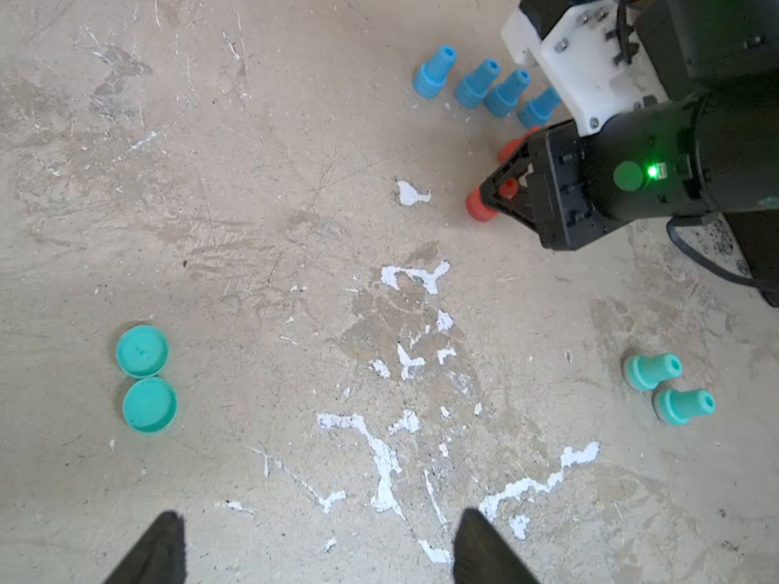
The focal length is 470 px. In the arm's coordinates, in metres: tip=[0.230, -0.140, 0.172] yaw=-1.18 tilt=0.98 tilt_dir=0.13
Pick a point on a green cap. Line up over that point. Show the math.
Green cap: pixel (152, 400)
Spot straight below the gripper: (205, 530)
Error right in the image ≈ -0.034 m
Error up in the image ≈ 0.056 m
Image right, in the arm's axes = (cos(yaw), sin(yaw)) = (cos(-1.18), sin(-1.18)) = (0.381, -0.925)
Image up, in the arm's axes = (-sin(yaw), cos(yaw)) = (0.925, 0.381)
Move = error right × image right + error up × image up = -0.034 × (0.381, -0.925) + 0.056 × (0.925, 0.381) = (0.039, 0.053) m
Goal = tip + move = (0.230, -0.140) + (0.039, 0.053) = (0.269, -0.087) m
Length of the move = √(0.039² + 0.053²) = 0.066 m
Lined up before the move (within 0.02 m)? 0.066 ≥ 0.02, so no
